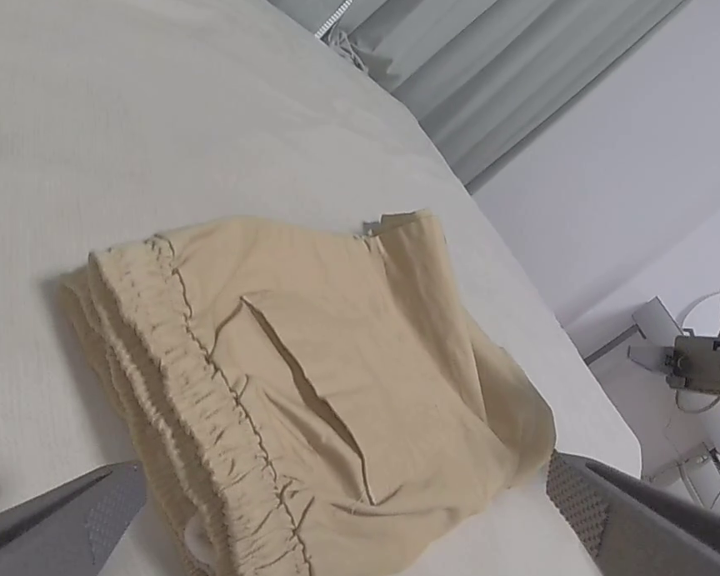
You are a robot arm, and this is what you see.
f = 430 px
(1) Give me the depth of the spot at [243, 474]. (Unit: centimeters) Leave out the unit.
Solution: 14
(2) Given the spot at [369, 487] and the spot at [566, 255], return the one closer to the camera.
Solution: spot at [369, 487]
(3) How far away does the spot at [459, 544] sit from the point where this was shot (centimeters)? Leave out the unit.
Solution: 27
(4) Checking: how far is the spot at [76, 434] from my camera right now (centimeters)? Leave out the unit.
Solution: 14
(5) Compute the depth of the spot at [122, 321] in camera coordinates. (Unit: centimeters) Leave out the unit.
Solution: 14
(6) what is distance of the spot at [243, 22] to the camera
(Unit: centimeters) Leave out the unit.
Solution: 65
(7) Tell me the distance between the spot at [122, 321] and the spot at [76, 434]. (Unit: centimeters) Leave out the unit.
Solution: 5
